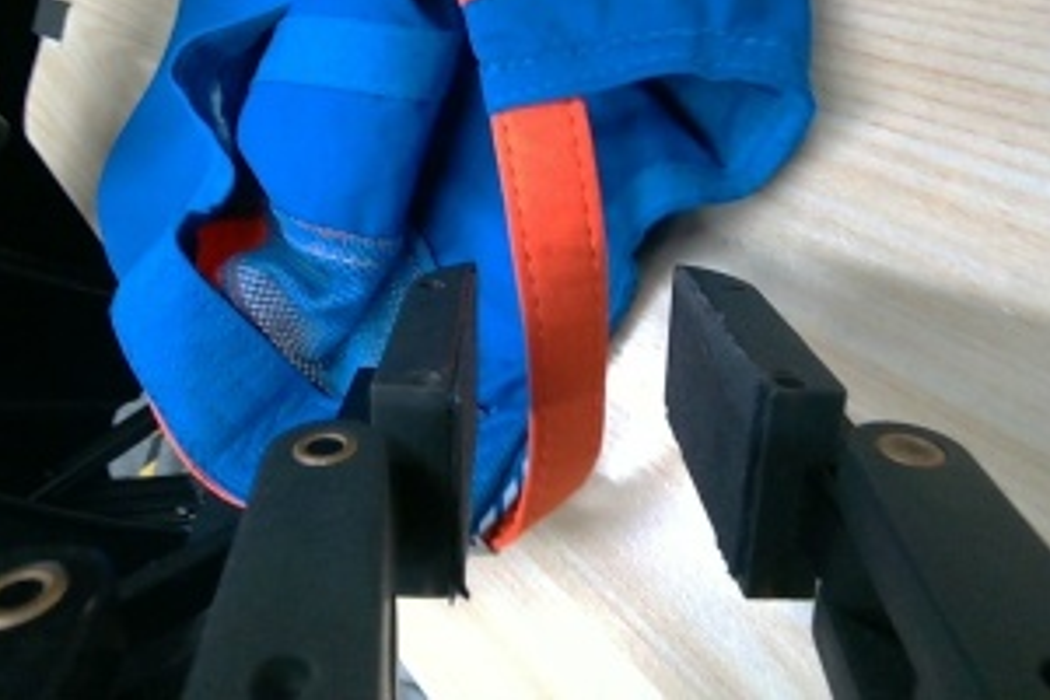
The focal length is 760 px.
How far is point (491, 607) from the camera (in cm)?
15.6
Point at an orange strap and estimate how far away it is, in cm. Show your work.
Location: (544, 138)
Endpoints: (546, 513), (553, 104)
Apparent size = sqrt((553 - 546)^2 + (513 - 104)^2) = 409 px
True size: about 6.7 cm
Distance from the camera = focal length * true size / apparent size = 760 * 6.7 / 409 = 12.4 cm
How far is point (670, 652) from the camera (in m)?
0.128
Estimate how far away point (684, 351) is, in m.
0.097
